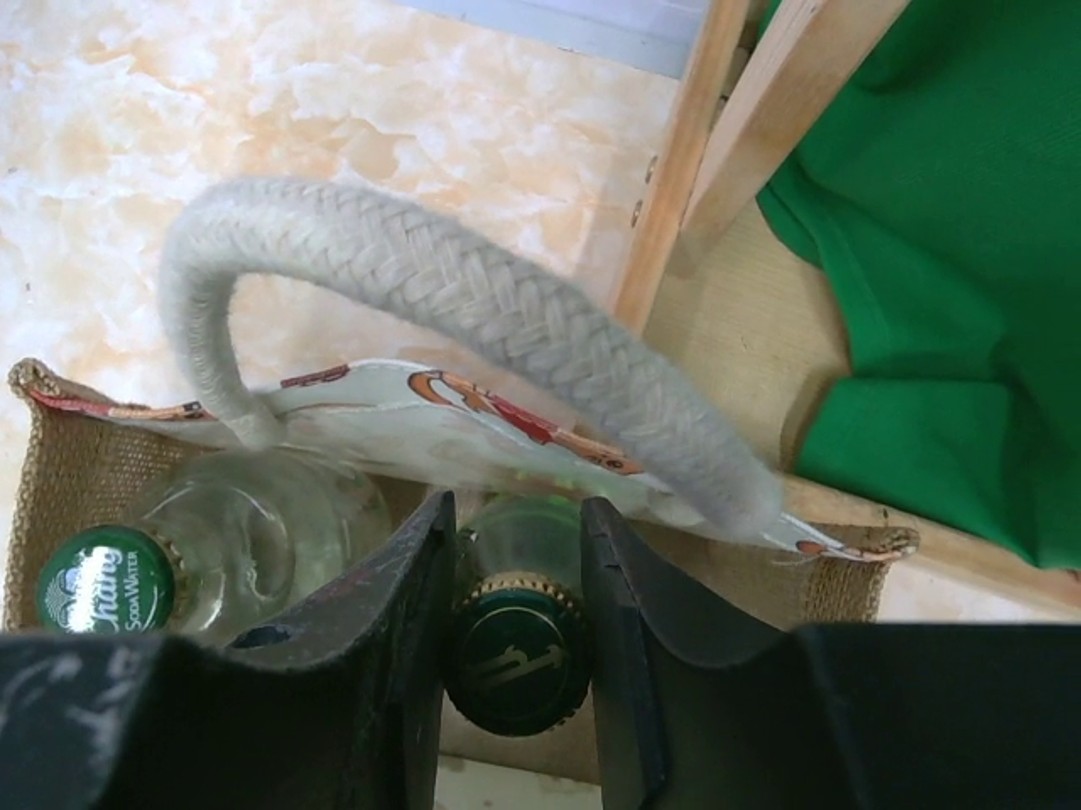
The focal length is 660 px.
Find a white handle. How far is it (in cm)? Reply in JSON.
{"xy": [396, 257], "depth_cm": 5.4}
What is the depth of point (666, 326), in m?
0.310
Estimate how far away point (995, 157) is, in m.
0.200
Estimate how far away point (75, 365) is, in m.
0.301
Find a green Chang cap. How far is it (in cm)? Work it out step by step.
Location: (110, 577)
Edge pixels: (39, 579), (174, 579)
Span in pixels = 174 - 39 = 135 px
Real span ≈ 2.5 cm
Distance = focal length × real span / span in pixels = 660 × 2.5 / 135 = 12.2 cm
